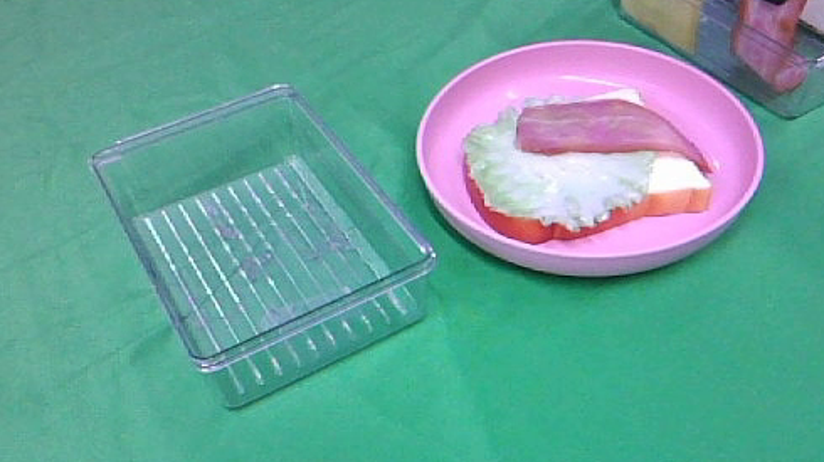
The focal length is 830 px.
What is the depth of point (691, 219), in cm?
50.1
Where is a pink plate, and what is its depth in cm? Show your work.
Location: (697, 103)
Edges: (417, 157), (762, 157)
Size in the image = 762 − 417 = 345 px
Real size ≈ 20.6 cm
Depth = focal length × real size ÷ size in the image = 830 × 20.6 ÷ 345 = 49.6 cm
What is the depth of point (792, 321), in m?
0.454
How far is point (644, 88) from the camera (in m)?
0.570
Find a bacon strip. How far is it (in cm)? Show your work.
Location: (596, 125)
Edges: (519, 120), (686, 138)
Size in the image = √((686 − 519)² + (138 − 120)²) = 168 px
Real size ≈ 10.4 cm
Depth = focal length × real size ÷ size in the image = 830 × 10.4 ÷ 168 = 51.4 cm
